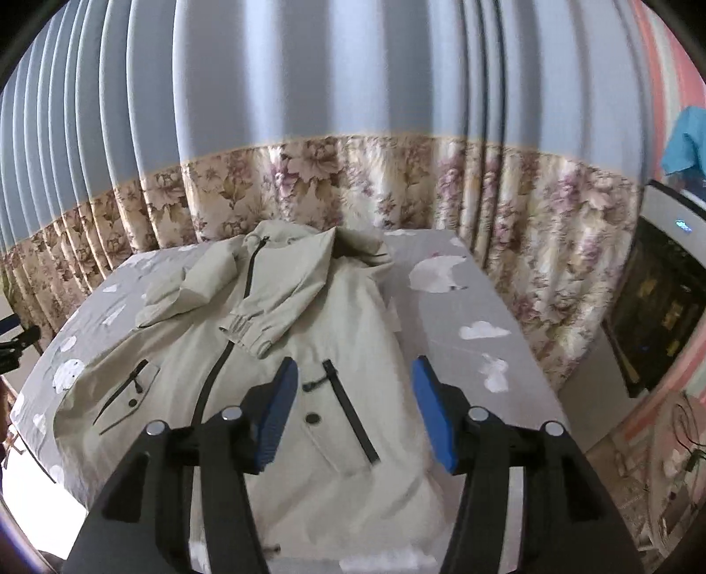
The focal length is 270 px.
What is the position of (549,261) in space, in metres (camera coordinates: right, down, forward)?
(0.561, -0.080, 0.628)

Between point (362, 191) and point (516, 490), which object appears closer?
point (516, 490)

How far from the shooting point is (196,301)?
0.392m

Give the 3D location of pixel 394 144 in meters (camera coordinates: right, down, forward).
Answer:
(0.097, -0.346, 0.581)

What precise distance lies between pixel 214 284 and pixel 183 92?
0.516 metres

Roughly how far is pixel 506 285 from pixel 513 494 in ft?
2.556

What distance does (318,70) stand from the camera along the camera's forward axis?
511 millimetres

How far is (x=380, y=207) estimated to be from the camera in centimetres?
67.5

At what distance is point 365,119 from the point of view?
0.567 meters

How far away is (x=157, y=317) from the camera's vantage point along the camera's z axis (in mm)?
352

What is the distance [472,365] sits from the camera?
309 mm

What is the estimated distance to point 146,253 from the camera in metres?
0.672

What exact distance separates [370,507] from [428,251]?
0.489 m

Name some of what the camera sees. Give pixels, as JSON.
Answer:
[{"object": "dark appliance", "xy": [657, 318]}]

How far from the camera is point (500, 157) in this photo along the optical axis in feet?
1.888

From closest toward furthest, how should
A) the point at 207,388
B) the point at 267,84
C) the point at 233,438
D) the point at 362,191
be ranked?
the point at 233,438
the point at 207,388
the point at 267,84
the point at 362,191

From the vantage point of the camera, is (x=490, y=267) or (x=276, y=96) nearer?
(x=276, y=96)

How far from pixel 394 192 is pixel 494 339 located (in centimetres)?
45.4
